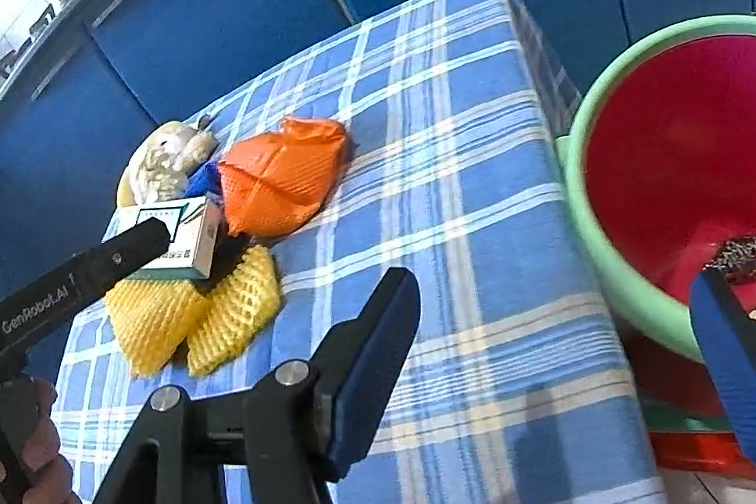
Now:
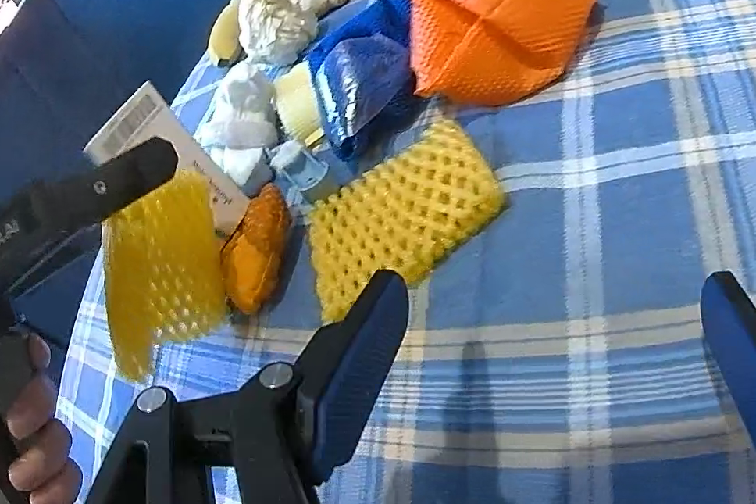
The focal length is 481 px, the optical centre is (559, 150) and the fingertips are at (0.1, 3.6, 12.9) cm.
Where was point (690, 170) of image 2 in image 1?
[383, 265]
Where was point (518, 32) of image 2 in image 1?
[283, 183]
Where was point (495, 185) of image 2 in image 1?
[270, 291]
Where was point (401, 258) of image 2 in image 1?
[224, 345]
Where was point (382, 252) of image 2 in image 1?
[215, 342]
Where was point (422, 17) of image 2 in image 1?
[225, 182]
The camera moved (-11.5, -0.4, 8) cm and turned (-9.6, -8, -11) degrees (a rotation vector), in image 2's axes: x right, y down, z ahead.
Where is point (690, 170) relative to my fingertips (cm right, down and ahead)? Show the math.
Same point in image 1: (383, 265)
Lens distortion: too large to triangulate
Depth ≈ 17.8 cm
Right of the camera ≈ 5.0 cm
Down from the camera ≈ 0.8 cm
Offset = (right, down, depth) - fingertips = (5.0, 0.8, 17.8) - (0.1, 3.6, 12.9) = (4.9, -2.8, 4.9) cm
Would closing now pinch that exact spot? no
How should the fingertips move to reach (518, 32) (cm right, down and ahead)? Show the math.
Same point in image 1: (283, 183)
Lens distortion: too large to triangulate
Depth ≈ 20.9 cm
Right of the camera ≈ -1.8 cm
Down from the camera ≈ -5.3 cm
Offset = (right, down, depth) - fingertips = (-1.8, -5.3, 20.9) - (0.1, 3.6, 12.9) = (-1.9, -8.9, 8.0) cm
Would closing now pinch that exact spot? no
